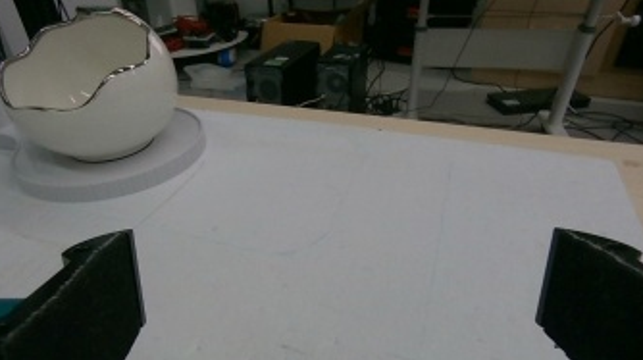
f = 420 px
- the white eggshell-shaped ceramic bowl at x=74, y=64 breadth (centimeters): 12.6
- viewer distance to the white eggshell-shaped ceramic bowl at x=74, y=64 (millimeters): 371
